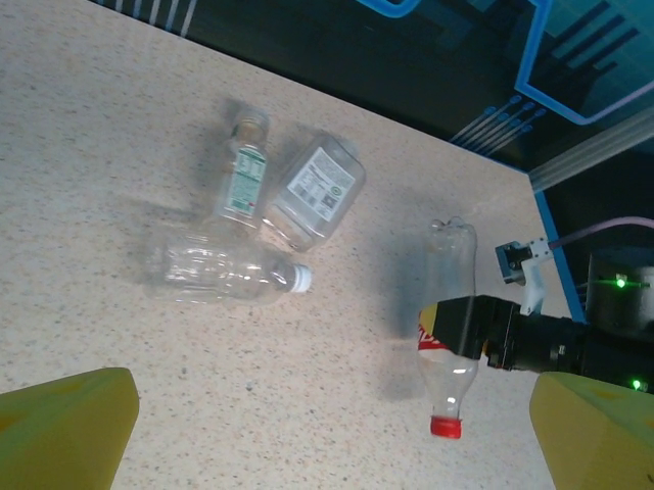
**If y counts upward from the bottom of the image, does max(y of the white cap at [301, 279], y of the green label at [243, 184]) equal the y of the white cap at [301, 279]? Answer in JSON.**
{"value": "no"}

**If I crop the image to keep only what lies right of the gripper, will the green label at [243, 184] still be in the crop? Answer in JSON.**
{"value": "no"}

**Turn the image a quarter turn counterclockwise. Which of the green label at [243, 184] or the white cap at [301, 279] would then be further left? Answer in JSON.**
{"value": "the green label"}

